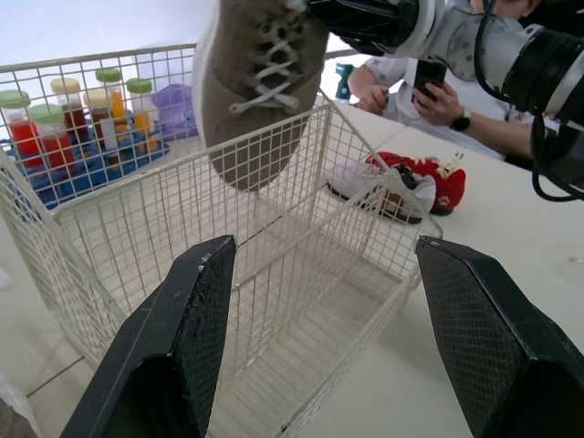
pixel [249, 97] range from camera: 26.9 centimeters
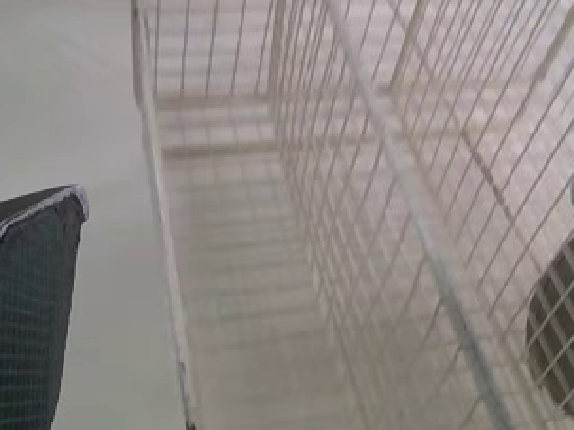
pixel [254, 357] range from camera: 32.5 centimeters
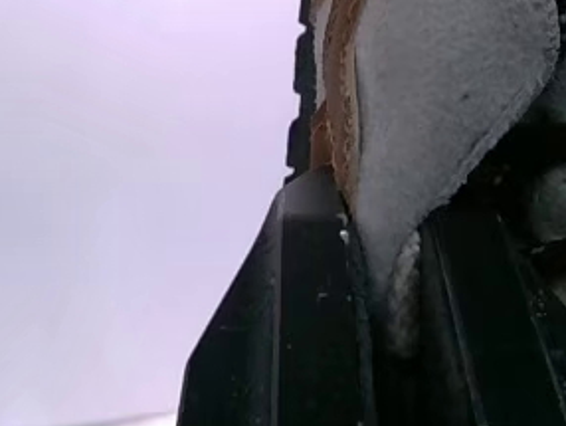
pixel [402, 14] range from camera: 7.6 centimeters
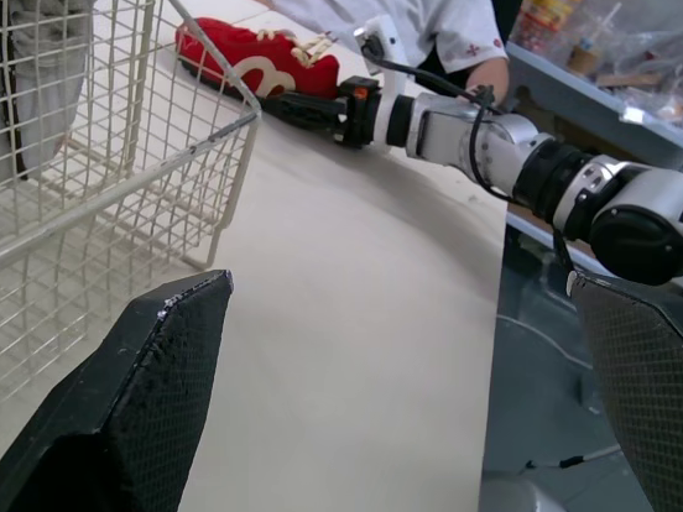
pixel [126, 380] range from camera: 6.2 centimeters
